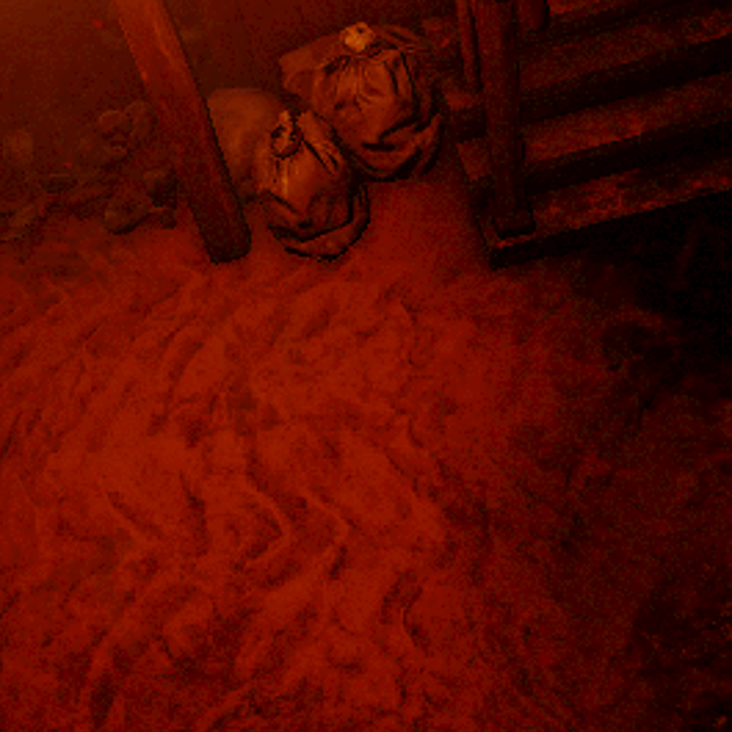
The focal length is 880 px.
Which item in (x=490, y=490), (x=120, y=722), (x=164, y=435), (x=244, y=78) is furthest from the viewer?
(x=244, y=78)

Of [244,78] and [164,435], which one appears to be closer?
[164,435]

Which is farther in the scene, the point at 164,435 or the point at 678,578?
the point at 164,435

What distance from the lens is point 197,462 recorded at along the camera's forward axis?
3228 mm

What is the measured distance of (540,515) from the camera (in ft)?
9.30

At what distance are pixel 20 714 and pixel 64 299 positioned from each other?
6.55 ft

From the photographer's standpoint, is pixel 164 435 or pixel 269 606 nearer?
pixel 269 606

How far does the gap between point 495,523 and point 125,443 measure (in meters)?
1.45

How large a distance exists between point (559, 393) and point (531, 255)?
2.35ft

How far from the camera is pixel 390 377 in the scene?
11.0ft

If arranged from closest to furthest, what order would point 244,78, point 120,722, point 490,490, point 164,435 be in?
point 120,722, point 490,490, point 164,435, point 244,78

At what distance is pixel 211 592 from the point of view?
9.24 feet

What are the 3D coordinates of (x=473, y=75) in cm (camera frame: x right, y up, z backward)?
(42, 117, -365)

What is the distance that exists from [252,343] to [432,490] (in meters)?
1.08

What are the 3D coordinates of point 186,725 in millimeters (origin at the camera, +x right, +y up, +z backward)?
(-537, -1060, -2557)

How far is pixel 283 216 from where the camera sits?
3738mm

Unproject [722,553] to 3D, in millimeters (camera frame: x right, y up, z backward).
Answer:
(1001, -538, -2657)

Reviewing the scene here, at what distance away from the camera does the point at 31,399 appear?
363cm

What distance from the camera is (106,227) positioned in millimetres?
4083

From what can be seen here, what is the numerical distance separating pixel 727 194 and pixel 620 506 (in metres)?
1.44

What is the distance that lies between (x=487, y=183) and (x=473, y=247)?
0.29 metres

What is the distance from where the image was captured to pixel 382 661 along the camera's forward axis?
257 centimetres

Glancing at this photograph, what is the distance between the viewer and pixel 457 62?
3.78m
